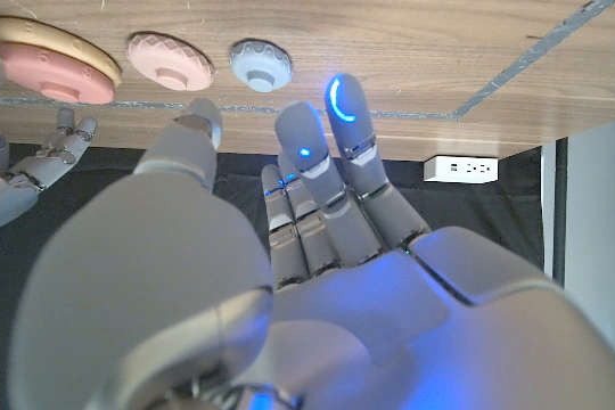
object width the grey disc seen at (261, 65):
58 millimeters.
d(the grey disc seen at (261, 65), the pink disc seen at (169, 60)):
86 millimeters.
